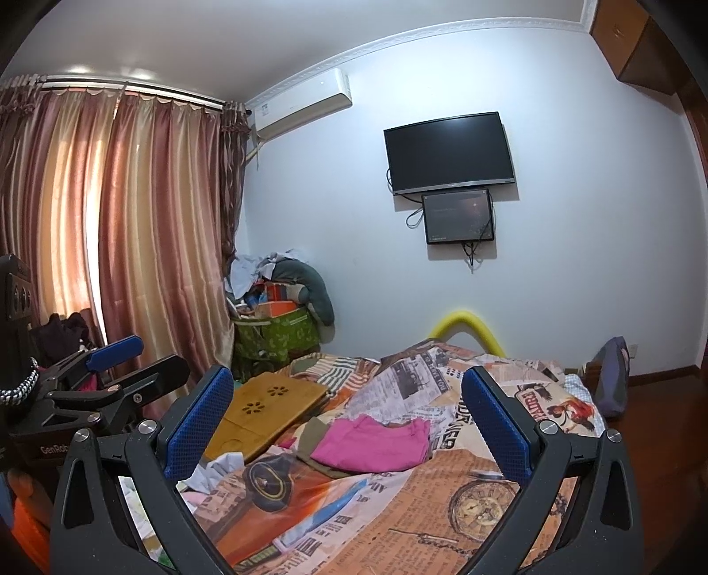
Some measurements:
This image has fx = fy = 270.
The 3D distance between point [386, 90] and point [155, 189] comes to 1.7 m.
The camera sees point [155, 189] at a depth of 1.5 m.
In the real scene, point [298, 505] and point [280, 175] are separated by 2.2 m, point to point.
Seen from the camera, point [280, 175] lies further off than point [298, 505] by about 1.6 m.
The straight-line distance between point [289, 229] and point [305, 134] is 0.8 m.
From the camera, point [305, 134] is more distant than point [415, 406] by 1.1 m.
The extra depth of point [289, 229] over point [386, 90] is 0.6 m.
